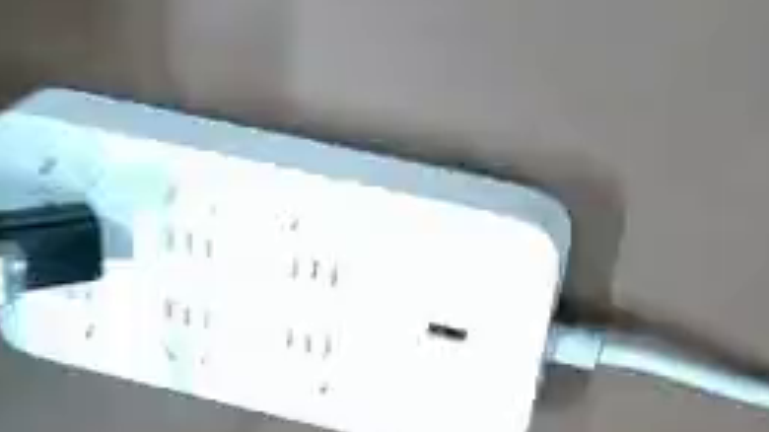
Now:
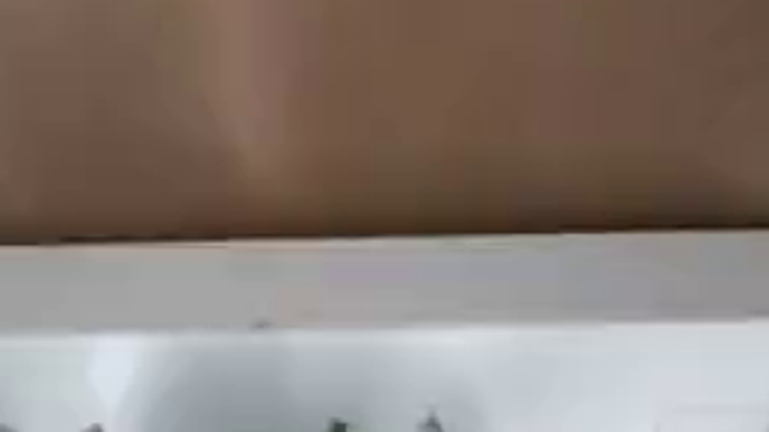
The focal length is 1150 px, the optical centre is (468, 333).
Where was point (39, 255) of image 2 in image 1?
[204, 122]
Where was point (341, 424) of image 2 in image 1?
[301, 216]
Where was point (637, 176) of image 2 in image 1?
[459, 147]
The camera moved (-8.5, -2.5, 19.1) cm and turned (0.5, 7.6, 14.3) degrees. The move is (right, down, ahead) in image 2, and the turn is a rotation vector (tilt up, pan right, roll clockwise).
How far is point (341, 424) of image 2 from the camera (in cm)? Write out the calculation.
In image 1: (301, 216)
Lens distortion: small
With the camera's turn undone = (301, 216) rotated by (-0.5, -7.6, -14.3) degrees = (119, 288)
Parallax in x = 119 - 341 = -222 px
Pixels from centre = 119 - 468 = -349 px
Depth = (focal length * move right - pixels from centre * move ahead) / parallax = (1150 * (-8.5) - (-349) * 19.1) / (-222) = (-9775 - (-6665.9)) / (-222) = -3109.1 / (-222) = 14.0 cm
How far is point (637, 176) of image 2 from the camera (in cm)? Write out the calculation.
In image 1: (459, 147)
Lens distortion: small
With the camera's turn undone = (459, 147) rotated by (-0.5, -7.6, -14.3) degrees = (262, 182)
Parallax in x = 262 - 637 = -375 px
Pixels from centre = 262 - 468 = -206 px
Depth = (focal length * move right - pixels from centre * move ahead) / parallax = (1150 * (-8.5) - (-206) * 19.1) / (-375) = (-9775 - (-3934.6)) / (-375) = -5840.4 / (-375) = 15.6 cm
